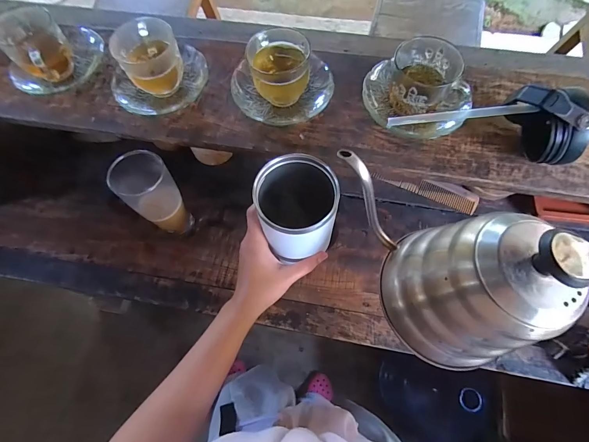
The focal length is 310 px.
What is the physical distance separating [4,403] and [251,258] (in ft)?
6.202

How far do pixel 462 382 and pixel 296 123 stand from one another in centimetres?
86.2

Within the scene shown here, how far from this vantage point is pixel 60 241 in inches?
20.91

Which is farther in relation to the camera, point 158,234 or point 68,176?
point 68,176

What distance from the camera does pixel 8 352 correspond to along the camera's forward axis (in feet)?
4.826

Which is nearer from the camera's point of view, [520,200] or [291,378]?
[520,200]

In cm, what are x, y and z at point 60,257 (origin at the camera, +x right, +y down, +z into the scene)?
(-39.0, 6.1, 52.2)

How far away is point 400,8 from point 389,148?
0.729m

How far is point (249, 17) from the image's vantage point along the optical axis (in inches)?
80.42

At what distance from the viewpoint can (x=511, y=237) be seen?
0.718ft

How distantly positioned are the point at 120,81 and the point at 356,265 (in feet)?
1.499

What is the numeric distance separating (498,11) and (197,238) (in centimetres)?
262.4

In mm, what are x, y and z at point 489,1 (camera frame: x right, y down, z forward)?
(1317, -1480, 2108)

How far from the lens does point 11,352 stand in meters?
1.475

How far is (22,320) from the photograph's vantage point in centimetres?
146.7

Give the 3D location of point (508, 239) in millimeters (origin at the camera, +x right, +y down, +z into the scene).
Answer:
(149, 13, 218)

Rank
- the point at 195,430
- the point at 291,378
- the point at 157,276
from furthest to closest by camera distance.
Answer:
the point at 291,378
the point at 157,276
the point at 195,430

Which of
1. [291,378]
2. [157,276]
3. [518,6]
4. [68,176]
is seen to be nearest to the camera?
[157,276]

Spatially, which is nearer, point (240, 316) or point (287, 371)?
point (240, 316)

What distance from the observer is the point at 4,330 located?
1.434 meters

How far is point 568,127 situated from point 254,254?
0.370 meters

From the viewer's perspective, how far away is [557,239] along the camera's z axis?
0.645ft

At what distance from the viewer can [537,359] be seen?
44.8 centimetres
